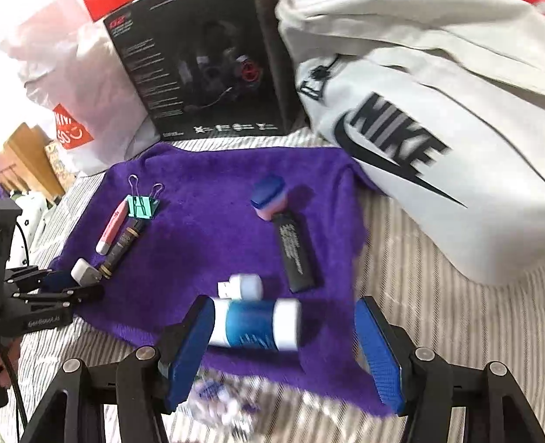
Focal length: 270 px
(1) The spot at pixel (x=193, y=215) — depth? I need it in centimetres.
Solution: I'd estimate 28.7 cm.
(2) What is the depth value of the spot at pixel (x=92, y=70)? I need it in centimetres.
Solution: 26.7 cm.
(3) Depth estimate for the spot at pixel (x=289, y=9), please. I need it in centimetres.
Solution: 18.3 cm.
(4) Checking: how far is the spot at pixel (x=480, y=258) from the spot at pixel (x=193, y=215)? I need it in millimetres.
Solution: I'd say 278 mm.
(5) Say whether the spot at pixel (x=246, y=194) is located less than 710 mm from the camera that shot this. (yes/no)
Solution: yes
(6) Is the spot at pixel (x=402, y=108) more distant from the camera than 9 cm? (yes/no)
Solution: yes
